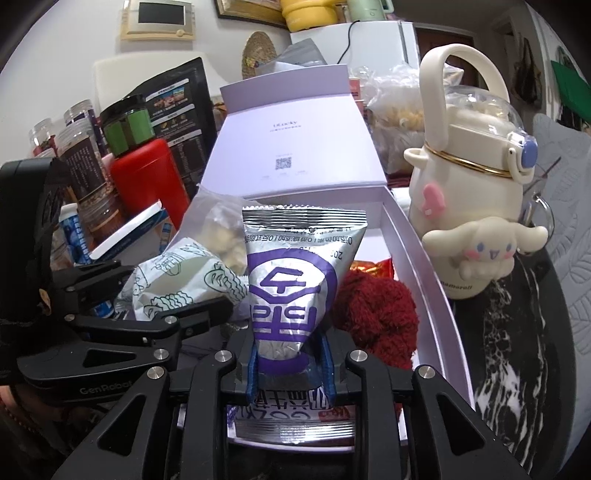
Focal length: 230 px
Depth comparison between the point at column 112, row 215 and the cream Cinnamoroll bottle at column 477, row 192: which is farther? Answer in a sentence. It's the point at column 112, row 215.
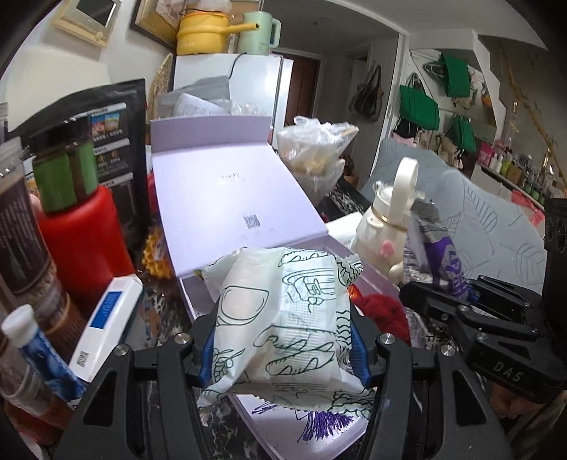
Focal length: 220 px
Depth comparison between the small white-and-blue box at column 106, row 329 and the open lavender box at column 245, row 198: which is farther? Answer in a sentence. It's the open lavender box.
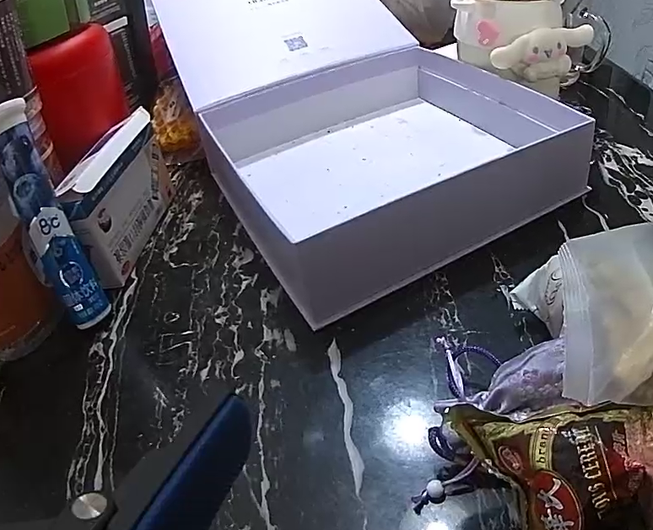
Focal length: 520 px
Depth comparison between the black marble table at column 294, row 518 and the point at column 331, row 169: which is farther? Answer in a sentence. It's the point at column 331, row 169.
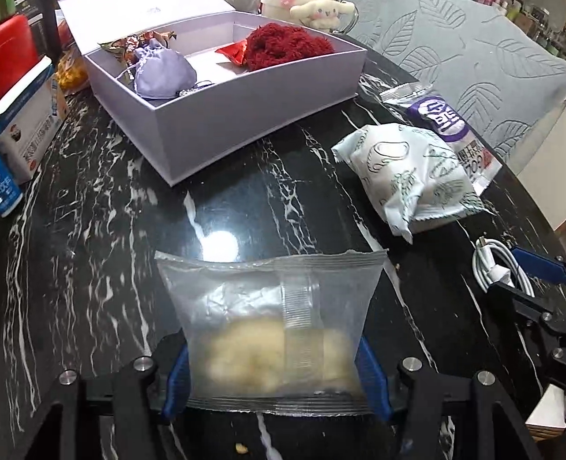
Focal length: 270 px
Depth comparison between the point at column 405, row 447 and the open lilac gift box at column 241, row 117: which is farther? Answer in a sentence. It's the open lilac gift box at column 241, row 117.
